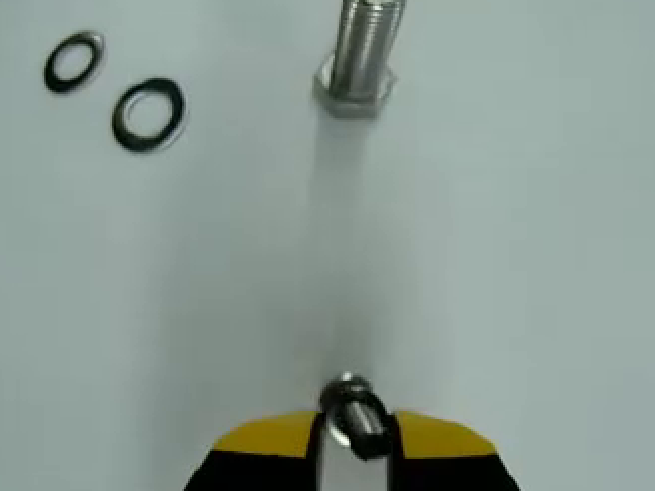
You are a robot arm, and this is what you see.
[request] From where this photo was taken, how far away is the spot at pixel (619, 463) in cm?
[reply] Maybe 15.1cm.
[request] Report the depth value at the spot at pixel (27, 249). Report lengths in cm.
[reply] 15.2cm.
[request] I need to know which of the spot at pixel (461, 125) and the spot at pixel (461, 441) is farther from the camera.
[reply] The spot at pixel (461, 125), I'd say.
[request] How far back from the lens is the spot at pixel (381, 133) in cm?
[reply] Around 16.8cm.
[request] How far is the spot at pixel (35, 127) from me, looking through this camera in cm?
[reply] The spot at pixel (35, 127) sits about 16.0cm away.
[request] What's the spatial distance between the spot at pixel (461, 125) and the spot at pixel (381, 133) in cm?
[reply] Estimated: 3.6cm.
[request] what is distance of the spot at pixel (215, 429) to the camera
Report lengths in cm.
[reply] The camera is 14.6cm from the spot at pixel (215, 429).
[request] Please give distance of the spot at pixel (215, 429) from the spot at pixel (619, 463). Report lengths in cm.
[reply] They're about 18.7cm apart.
